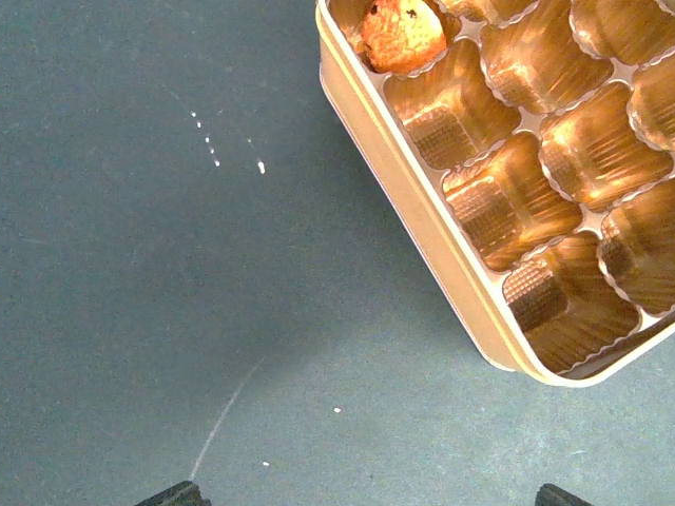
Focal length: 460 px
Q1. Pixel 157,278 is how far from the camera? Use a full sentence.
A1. The distance between the camera and pixel 157,278 comes out to 8.3 in.

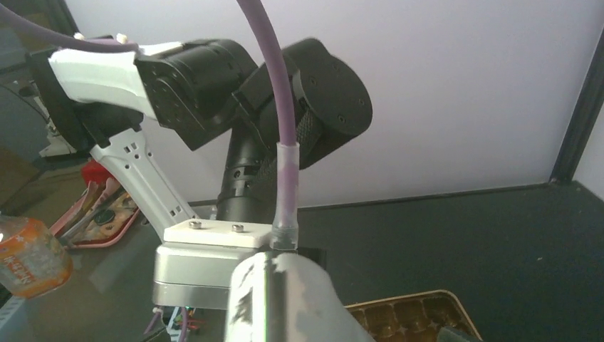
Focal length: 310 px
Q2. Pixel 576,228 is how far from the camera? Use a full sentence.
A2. The distance between the camera and pixel 576,228 comes out to 22.6 in.

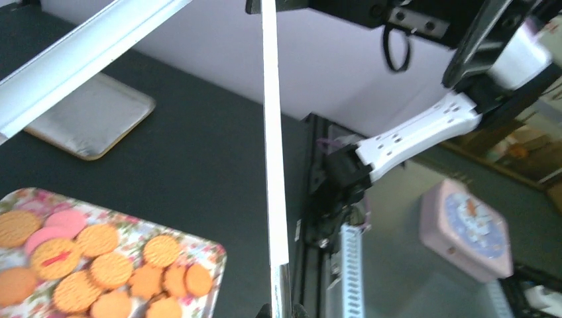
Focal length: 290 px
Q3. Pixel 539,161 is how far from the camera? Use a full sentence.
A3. The distance between the camera and pixel 539,161 comes out to 120.2 in.

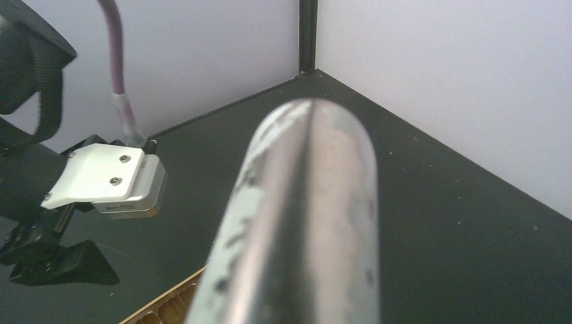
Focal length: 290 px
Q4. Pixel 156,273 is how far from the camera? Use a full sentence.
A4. The distance between the camera and pixel 156,273 comes out to 13.7 in.

